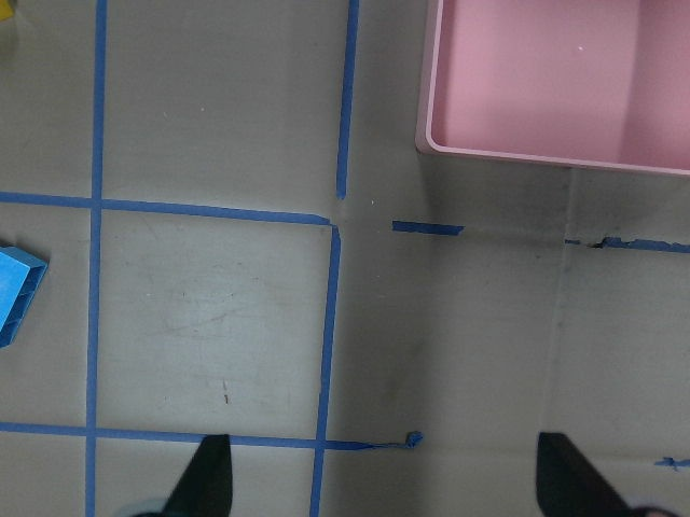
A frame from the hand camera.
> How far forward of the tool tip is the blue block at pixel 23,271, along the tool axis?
Around 0.309 meters to go.
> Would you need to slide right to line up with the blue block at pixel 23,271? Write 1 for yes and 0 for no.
0
